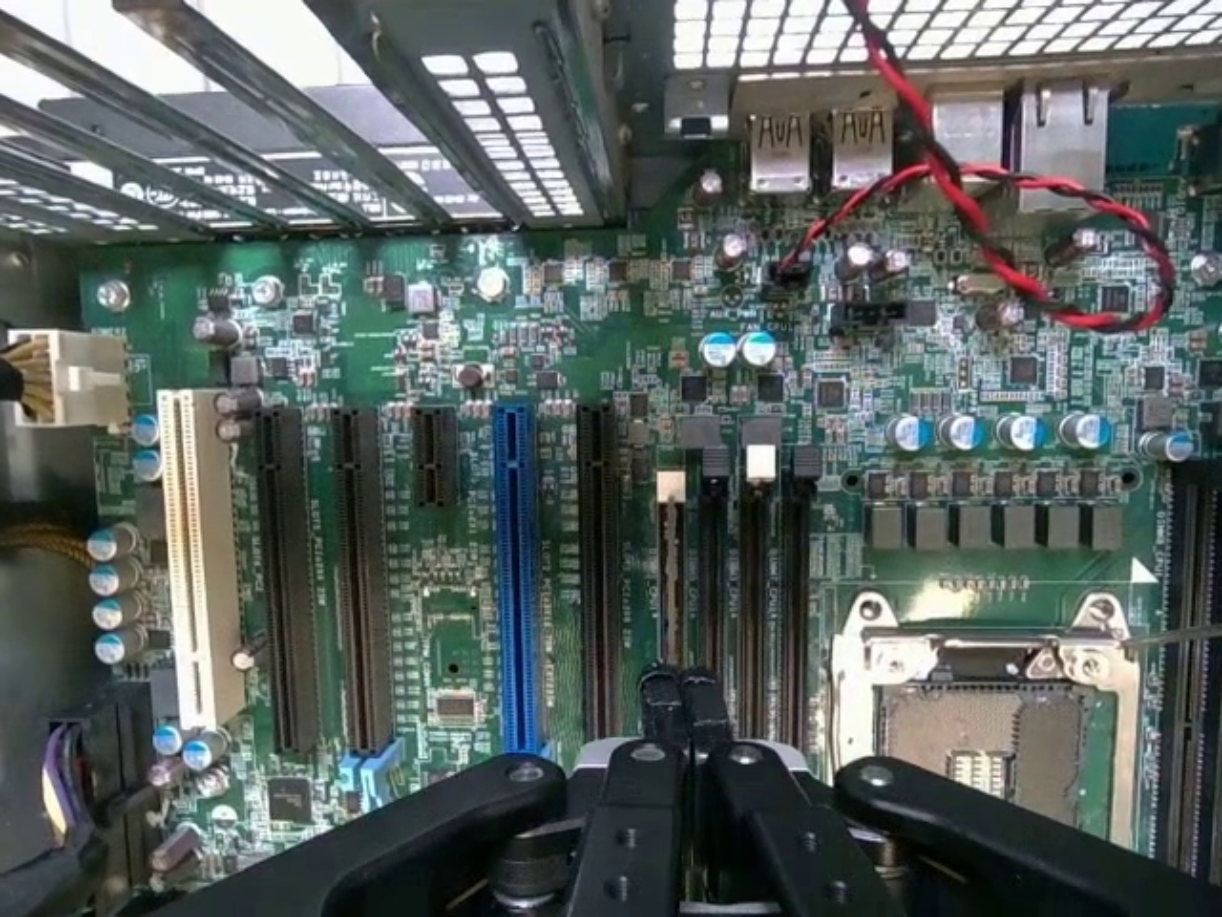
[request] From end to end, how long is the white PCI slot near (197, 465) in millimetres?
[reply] 84 mm
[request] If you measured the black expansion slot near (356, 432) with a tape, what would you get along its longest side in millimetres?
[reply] 88 mm
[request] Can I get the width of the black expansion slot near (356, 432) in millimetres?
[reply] 12 mm
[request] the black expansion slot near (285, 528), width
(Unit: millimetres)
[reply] 11 mm
